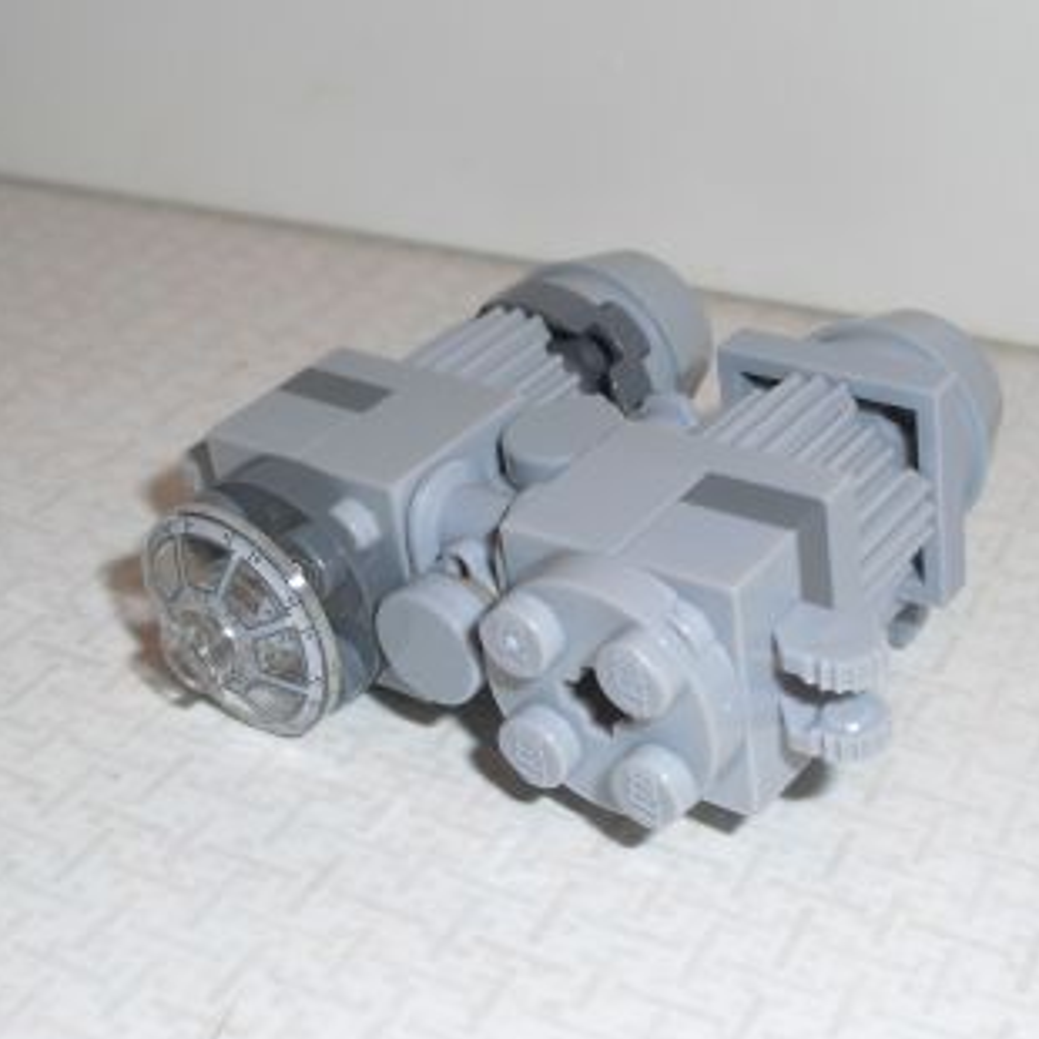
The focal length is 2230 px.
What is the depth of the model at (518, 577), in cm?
15.0
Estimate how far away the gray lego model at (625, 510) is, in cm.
15.0
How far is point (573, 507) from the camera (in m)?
0.14
